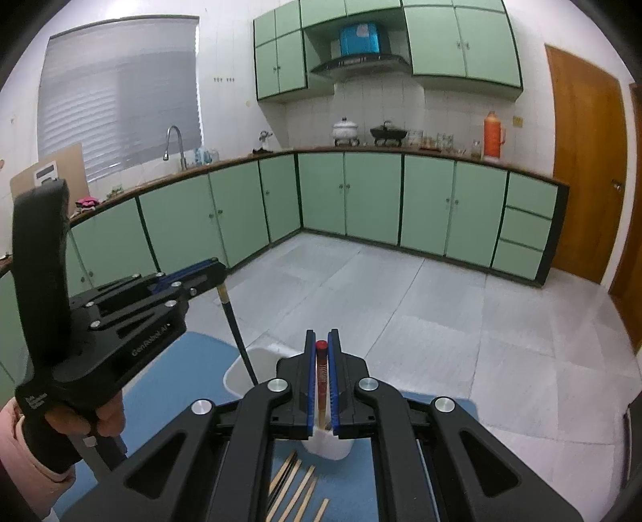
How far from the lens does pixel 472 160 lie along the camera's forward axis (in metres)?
1.209

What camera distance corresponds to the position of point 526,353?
2.818 ft

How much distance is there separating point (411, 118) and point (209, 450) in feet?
7.622

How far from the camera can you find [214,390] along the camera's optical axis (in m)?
0.351

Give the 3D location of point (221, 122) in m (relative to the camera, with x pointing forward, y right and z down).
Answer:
(1.773, -0.889, -1.352)

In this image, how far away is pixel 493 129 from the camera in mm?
1071

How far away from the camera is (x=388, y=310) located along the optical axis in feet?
4.174

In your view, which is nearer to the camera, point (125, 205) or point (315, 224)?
point (125, 205)

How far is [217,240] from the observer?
1532 millimetres

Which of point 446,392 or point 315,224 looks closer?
point 446,392

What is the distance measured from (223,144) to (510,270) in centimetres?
253.3

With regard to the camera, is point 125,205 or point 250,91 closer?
point 125,205

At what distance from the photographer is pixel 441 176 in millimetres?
1388

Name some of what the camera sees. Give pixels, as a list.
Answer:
- wooden chopsticks (299, 488)

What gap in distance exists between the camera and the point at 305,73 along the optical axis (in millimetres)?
1587

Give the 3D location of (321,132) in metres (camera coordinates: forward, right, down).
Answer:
(2.263, 0.005, -1.460)

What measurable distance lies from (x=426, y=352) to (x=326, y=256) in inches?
42.60

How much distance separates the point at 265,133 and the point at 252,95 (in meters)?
0.463
